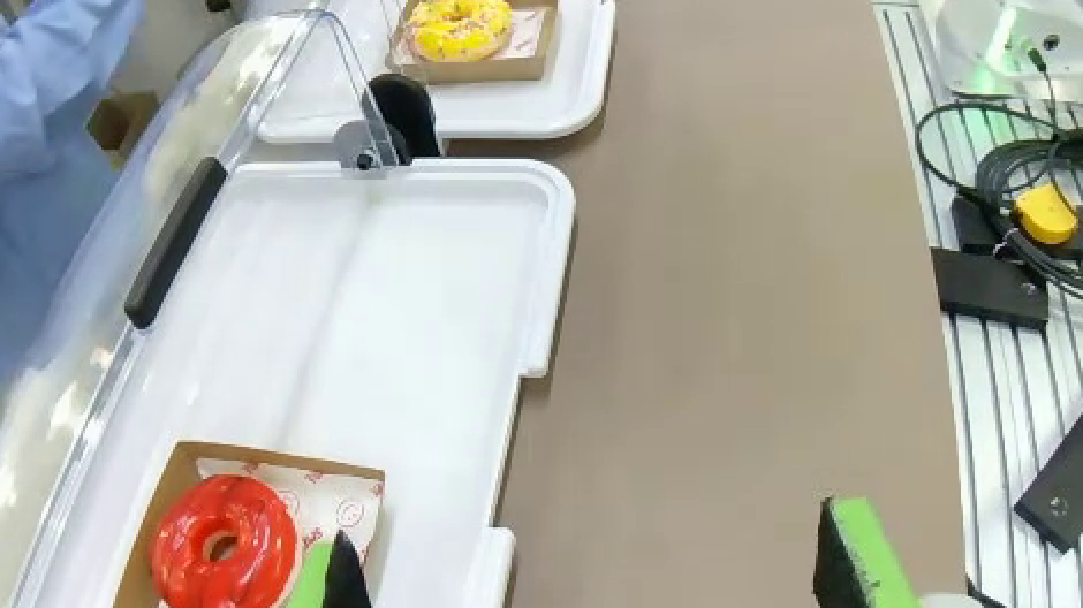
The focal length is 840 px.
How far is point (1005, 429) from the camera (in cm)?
63.9
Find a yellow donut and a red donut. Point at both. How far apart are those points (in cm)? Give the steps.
Yellow donut: at (462, 24), depth: about 71.7 cm
Red donut: at (226, 546), depth: about 42.8 cm
Offset across the image: about 39.8 cm
Depth offset = 71.7 - 42.8 = 28.9 cm
Total distance = sqrt(offset across the image^2 + depth offset^2) = sqrt(39.8^2 + 28.9^2) = 49.2 cm
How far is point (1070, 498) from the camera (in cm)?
58.3
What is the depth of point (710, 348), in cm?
52.8
